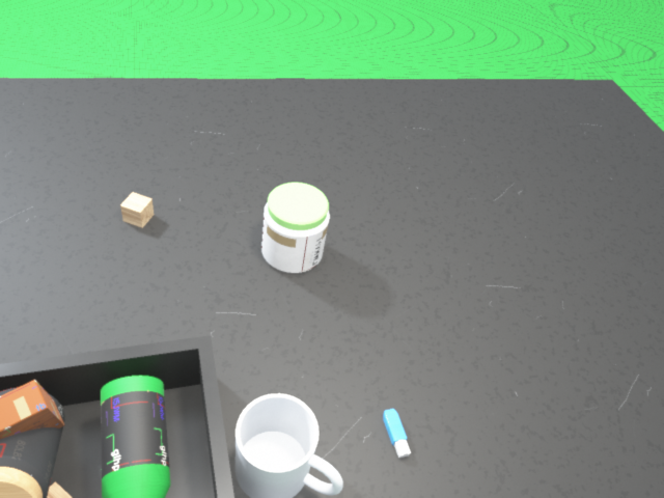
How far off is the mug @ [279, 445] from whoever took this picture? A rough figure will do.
~60cm
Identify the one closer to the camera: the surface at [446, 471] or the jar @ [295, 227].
The surface at [446, 471]
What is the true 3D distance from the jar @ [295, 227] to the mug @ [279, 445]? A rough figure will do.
~25cm
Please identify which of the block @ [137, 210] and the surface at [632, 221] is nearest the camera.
The block @ [137, 210]
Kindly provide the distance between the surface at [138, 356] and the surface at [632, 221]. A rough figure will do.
~80cm
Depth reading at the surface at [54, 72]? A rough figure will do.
~219cm
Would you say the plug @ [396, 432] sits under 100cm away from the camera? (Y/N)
Y
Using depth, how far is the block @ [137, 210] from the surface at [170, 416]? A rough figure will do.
~29cm
